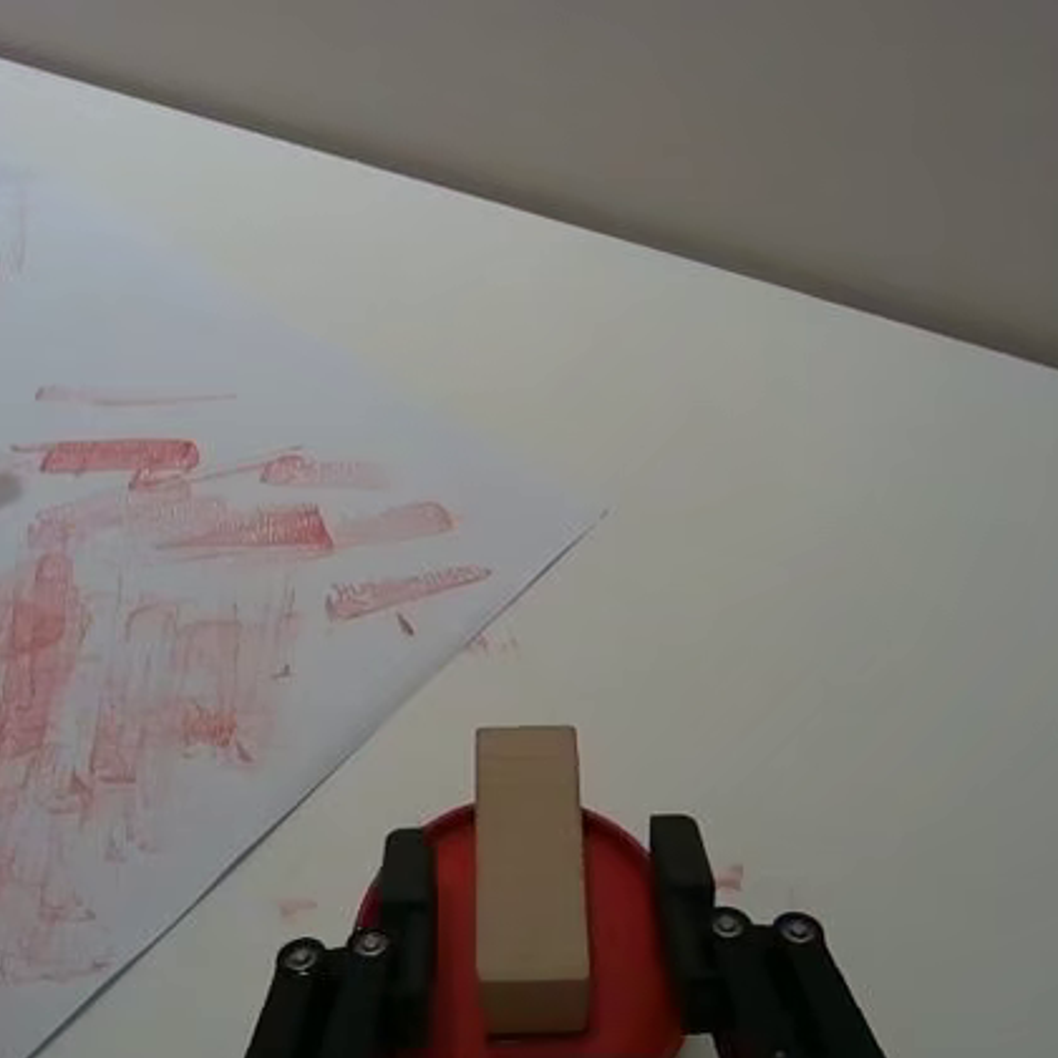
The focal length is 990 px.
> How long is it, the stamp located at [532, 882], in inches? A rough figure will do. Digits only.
2
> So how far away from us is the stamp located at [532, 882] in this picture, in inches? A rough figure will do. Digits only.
6
